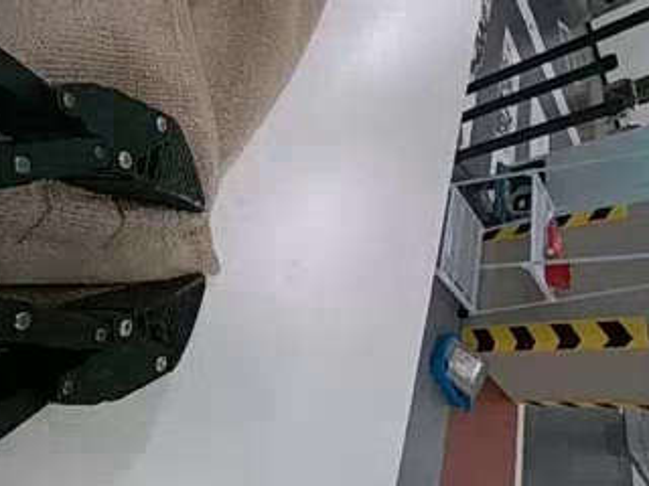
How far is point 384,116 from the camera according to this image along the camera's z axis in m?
0.379

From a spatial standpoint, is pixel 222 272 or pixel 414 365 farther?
pixel 414 365

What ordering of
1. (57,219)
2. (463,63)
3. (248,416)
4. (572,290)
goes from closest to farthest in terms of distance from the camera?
(57,219), (248,416), (463,63), (572,290)

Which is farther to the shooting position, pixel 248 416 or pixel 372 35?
pixel 372 35

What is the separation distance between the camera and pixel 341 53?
35.0cm

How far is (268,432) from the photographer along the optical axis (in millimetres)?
228

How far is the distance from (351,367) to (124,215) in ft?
0.558

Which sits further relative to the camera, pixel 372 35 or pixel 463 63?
pixel 463 63

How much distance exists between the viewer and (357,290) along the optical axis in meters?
0.305

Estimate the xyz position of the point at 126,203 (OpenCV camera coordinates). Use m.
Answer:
(-0.078, -0.016, 0.179)

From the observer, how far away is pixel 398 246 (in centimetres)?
35.4

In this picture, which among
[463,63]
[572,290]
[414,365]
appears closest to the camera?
[414,365]

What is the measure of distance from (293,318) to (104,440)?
0.111 m

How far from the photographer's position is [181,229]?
20.1 centimetres

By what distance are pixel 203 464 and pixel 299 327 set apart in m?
0.087

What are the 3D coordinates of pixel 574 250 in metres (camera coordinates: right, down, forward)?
(1.205, 0.034, 2.029)

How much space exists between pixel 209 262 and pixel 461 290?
2033mm

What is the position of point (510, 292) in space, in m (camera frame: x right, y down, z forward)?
(0.905, 0.242, 2.083)

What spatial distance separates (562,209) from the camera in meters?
2.191

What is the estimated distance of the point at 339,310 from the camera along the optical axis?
0.286 meters

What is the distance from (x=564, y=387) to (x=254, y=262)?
2.434 m

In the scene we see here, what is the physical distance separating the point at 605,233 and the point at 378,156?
2.062 meters

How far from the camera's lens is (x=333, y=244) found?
296 mm
